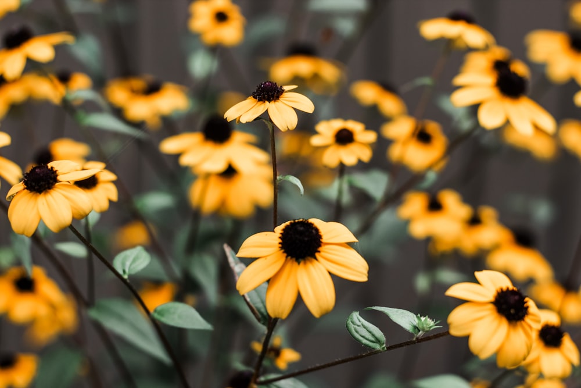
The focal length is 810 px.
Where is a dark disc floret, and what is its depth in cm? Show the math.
Pixel: (300, 239)
Endpoints: (280, 248), (320, 231)
Size in the image = √((320 - 280)² + (248 - 231)²) = 43 px
Real size ≈ 1.6 cm
Distance from the camera = focal length · real size / size in the image = 810 · 1.6 / 43 = 30.1 cm
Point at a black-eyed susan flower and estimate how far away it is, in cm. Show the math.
Pixel: (301, 264)
Endpoints: (240, 275), (359, 254)
Size in the image = √((359 - 240)² + (275 - 254)²) = 121 px
Real size ≈ 4.4 cm
Distance from the camera = focal length · real size / size in the image = 810 · 4.4 / 121 = 29.5 cm
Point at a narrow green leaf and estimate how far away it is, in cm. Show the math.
Pixel: (180, 316)
Endpoints: (153, 310), (211, 325)
Size in the image = √((211 - 153)² + (325 - 310)²) = 60 px
Real size ≈ 2.4 cm
Distance from the camera = focal length · real size / size in the image = 810 · 2.4 / 60 = 32.4 cm
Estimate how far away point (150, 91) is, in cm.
52.4
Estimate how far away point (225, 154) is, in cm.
42.7
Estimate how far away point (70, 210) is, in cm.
29.6
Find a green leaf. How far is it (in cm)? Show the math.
Pixel: (129, 326)
Endpoints: (97, 301), (171, 361)
Size in the image = √((171 - 97)² + (361 - 301)²) = 95 px
Real size ≈ 4.9 cm
Distance from the camera = focal length · real size / size in the image = 810 · 4.9 / 95 = 41.8 cm
